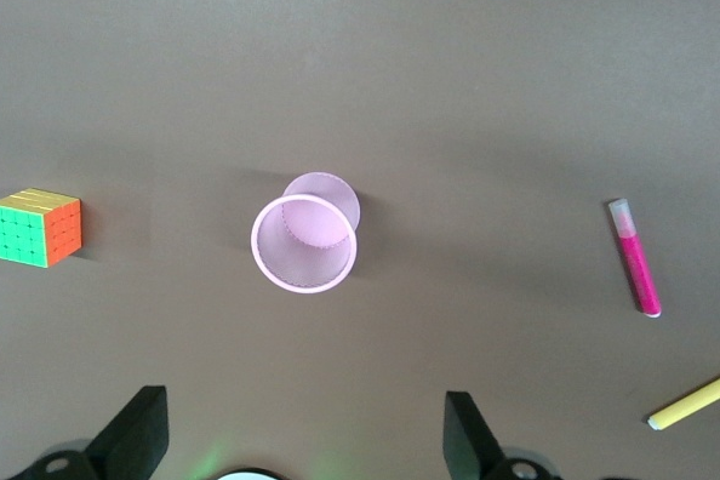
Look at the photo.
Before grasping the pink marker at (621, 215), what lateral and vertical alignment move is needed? Right by 28.0 centimetres and up by 6.3 centimetres
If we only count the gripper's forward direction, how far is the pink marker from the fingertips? 28.3 centimetres
